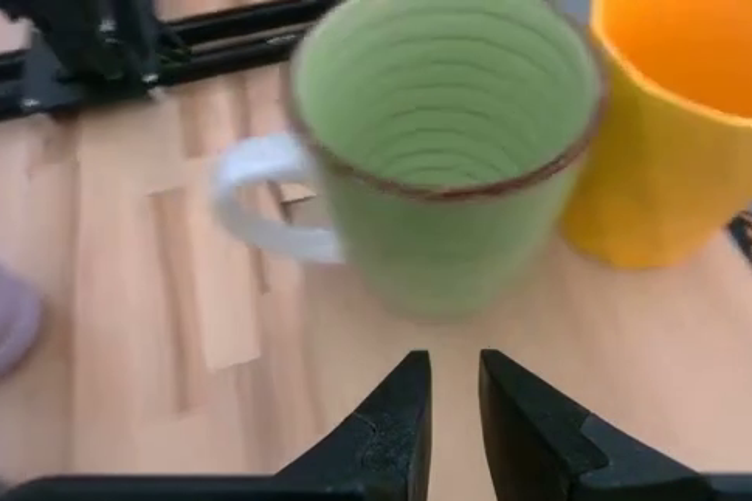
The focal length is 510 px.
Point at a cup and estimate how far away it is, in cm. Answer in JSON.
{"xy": [444, 90], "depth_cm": 17.6}
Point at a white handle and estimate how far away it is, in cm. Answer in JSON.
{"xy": [269, 157], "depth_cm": 15.3}
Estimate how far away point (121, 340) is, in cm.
37.1
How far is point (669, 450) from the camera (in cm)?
18.7
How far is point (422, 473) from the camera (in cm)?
7.6
